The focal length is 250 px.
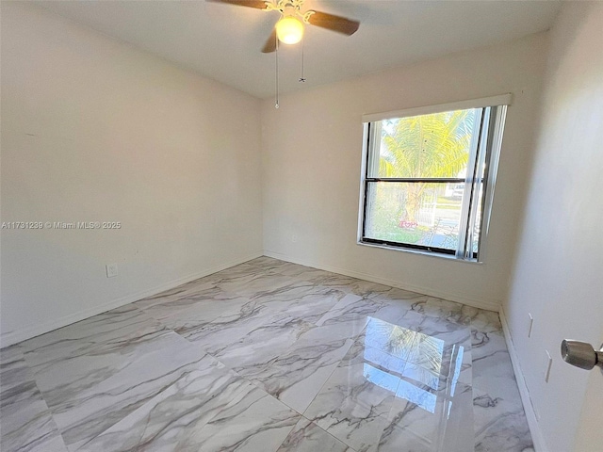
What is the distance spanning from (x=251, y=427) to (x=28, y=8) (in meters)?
3.13

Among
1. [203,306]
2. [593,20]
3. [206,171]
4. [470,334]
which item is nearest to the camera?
[593,20]

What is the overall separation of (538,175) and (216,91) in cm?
333

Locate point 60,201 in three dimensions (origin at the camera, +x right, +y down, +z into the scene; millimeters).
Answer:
(-1968, -196, 2029)

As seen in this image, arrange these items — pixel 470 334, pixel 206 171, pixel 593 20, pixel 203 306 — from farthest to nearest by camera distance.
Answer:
pixel 206 171
pixel 203 306
pixel 470 334
pixel 593 20

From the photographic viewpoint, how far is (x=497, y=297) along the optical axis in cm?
241

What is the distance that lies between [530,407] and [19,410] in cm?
276

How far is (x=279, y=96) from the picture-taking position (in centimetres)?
354

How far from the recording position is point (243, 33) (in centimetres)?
208

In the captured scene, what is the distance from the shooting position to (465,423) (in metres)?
1.31

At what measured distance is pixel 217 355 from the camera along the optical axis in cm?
179

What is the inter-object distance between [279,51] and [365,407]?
2897 mm

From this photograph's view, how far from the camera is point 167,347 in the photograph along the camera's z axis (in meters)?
1.87

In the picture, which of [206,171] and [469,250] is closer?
[469,250]

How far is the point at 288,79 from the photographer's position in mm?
3014

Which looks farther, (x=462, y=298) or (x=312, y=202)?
(x=312, y=202)

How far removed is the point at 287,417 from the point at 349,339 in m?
0.82

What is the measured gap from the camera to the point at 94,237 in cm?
224

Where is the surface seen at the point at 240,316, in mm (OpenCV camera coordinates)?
(-566, 846, 2311)

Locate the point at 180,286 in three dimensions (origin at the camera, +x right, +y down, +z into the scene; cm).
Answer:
(-143, 72, 293)

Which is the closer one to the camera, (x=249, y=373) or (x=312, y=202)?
(x=249, y=373)

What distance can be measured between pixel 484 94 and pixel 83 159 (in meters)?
3.59

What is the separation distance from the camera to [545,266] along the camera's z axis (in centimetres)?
144
